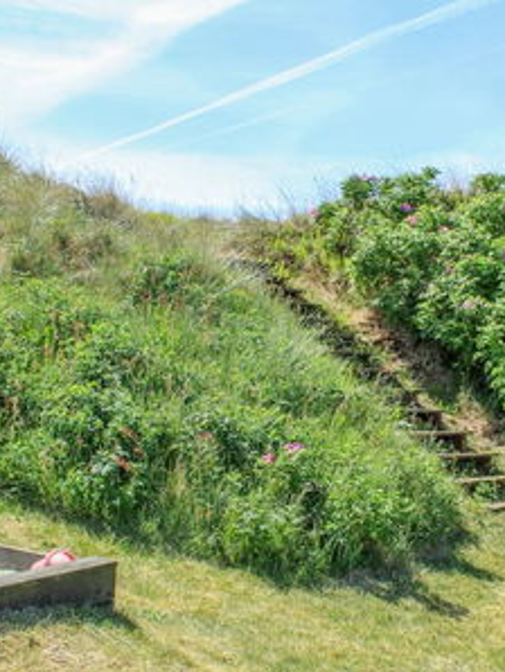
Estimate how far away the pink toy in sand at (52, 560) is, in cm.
522.7
